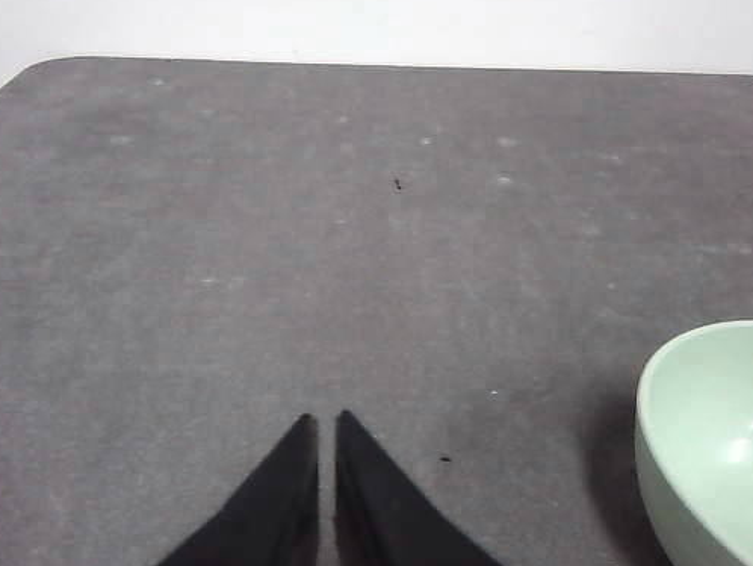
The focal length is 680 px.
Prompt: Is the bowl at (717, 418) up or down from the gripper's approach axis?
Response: down

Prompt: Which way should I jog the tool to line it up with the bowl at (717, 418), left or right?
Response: right

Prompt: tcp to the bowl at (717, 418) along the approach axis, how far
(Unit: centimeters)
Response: 12 cm

